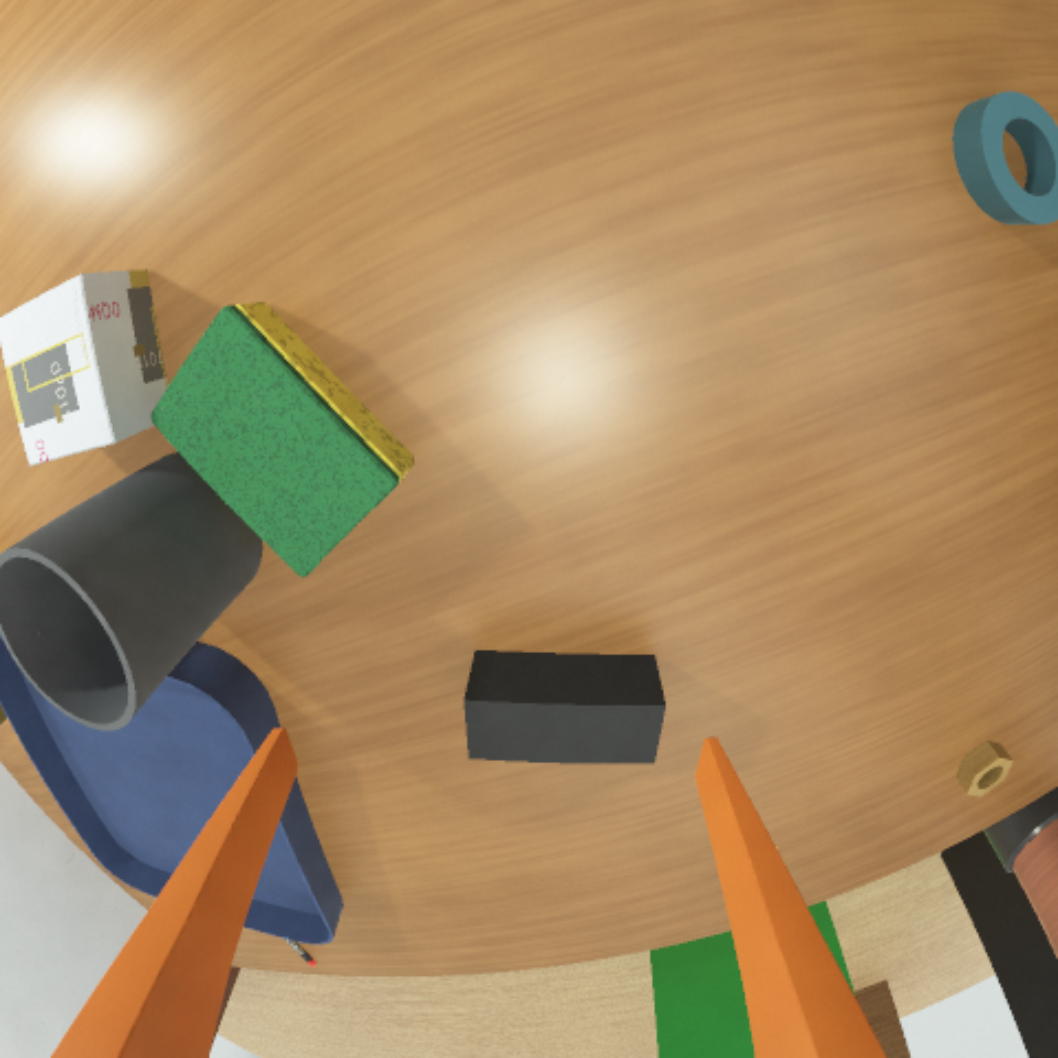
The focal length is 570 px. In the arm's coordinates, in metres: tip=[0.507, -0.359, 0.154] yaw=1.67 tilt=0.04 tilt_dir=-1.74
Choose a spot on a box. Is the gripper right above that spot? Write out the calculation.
Box: pixel (84, 364)
Where the gripper would land: (520, 559)
Gap right in the picture ≈ -0.154 m
Gap up in the picture ≈ 0.092 m
Picture right, in the arm's axes = (cos(yaw), sin(yaw)) = (cos(1.67), sin(1.67)) = (-0.099, 0.995)
Picture up, in the arm's axes = (-sin(yaw), cos(yaw)) = (-0.995, -0.099)
Move = gap right × picture right + gap up × picture up = -0.154 × (-0.099, 0.995) + 0.092 × (-0.995, -0.099) = (-0.076, -0.162) m
Goal = tip + move = (0.507, -0.359) + (-0.076, -0.162) = (0.431, -0.521) m
Distance to move = √((-0.076)² + (-0.162)²) = 0.179 m
Lined up (within 0.02 m)? 0.179 ≥ 0.02, so no
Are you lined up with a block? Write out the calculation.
Block: pixel (563, 708)
Where the gripper would land: (520, 559)
Gap right in the picture ≈ 0.018 m
Gap up in the picture ≈ -0.046 m
Picture right, in the arm's axes = (cos(yaw), sin(yaw)) = (cos(1.67), sin(1.67)) = (-0.099, 0.995)
Picture up, in the arm's axes = (-sin(yaw), cos(yaw)) = (-0.995, -0.099)
Move = gap right × picture right + gap up × picture up = 0.018 × (-0.099, 0.995) + (-0.046) × (-0.995, -0.099) = (0.044, 0.022) m
Goal = tip + move = (0.507, -0.359) + (0.044, 0.022) = (0.551, -0.337) m
Distance to move = √(0.044² + 0.022²) = 0.049 m
Lined up (within 0.02 m)? 0.049 ≥ 0.02, so no
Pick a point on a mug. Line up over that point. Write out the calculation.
Mug: pixel (135, 580)
Where the gripper would land: (520, 559)
Gap right in the picture ≈ -0.114 m
Gap up in the picture ≈ 0.026 m (measured in the arm's xy plane; from this camera angle, the point appears below the landing spot)
Picture right, in the arm's axes = (cos(yaw), sin(yaw)) = (cos(1.67), sin(1.67)) = (-0.099, 0.995)
Picture up, in the arm's axes = (-sin(yaw), cos(yaw)) = (-0.995, -0.099)
Move = gap right × picture right + gap up × picture up = -0.114 × (-0.099, 0.995) + 0.026 × (-0.995, -0.099) = (-0.015, -0.116) m
Goal = tip + move = (0.507, -0.359) + (-0.015, -0.116) = (0.492, -0.475) m
Distance to move = √((-0.015)² + (-0.116)²) = 0.117 m
Already lined up (within 0.02 m)? 0.117 ≥ 0.02, so no
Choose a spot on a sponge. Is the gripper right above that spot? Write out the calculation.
Sponge: pixel (278, 435)
Where the gripper would land: (520, 559)
Gap right in the picture ≈ -0.079 m
Gap up in the picture ≈ 0.058 m
Picture right, in the arm's axes = (cos(yaw), sin(yaw)) = (cos(1.67), sin(1.67)) = (-0.099, 0.995)
Picture up, in the arm's axes = (-sin(yaw), cos(yaw)) = (-0.995, -0.099)
Move = gap right × picture right + gap up × picture up = -0.079 × (-0.099, 0.995) + 0.058 × (-0.995, -0.099) = (-0.050, -0.084) m
Goal = tip + move = (0.507, -0.359) + (-0.050, -0.084) = (0.457, -0.443) m
Distance to move = √((-0.050)² + (-0.084)²) = 0.098 m
Lined up (within 0.02 m)? 0.098 ≥ 0.02, so no
